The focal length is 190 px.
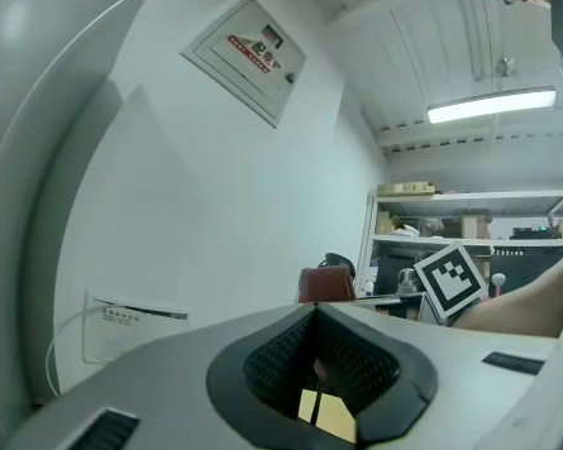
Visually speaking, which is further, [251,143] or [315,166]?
[315,166]

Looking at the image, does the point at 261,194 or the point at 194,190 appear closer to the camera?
the point at 194,190

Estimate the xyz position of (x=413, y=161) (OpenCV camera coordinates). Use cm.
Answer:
(181.8, -87.8, 216.4)

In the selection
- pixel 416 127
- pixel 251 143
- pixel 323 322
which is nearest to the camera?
pixel 323 322

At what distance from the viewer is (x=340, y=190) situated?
1532mm

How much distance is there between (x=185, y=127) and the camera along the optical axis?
1.792ft

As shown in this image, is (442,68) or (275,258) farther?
(442,68)

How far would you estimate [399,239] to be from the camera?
162.5 cm

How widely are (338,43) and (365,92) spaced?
2.402 ft

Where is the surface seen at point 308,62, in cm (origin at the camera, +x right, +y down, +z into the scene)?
(11.9, -93.3, 86.5)

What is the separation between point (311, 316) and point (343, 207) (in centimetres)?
156.6

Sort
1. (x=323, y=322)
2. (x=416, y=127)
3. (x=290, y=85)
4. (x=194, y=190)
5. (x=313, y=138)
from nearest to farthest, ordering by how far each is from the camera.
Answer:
(x=323, y=322), (x=194, y=190), (x=290, y=85), (x=313, y=138), (x=416, y=127)

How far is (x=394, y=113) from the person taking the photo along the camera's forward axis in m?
1.74

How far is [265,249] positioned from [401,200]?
1555 millimetres

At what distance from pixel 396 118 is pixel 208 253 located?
2402mm

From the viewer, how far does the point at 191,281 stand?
60.7 cm

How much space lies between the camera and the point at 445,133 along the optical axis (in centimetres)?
150.3

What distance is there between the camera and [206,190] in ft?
2.04

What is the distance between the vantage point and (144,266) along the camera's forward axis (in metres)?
0.51

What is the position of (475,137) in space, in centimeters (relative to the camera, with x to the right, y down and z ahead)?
(237.5, -106.4, 147.4)

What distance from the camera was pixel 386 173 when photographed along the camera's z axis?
2376 millimetres

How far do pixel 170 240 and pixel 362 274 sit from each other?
170.3cm

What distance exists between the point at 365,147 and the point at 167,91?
1929mm
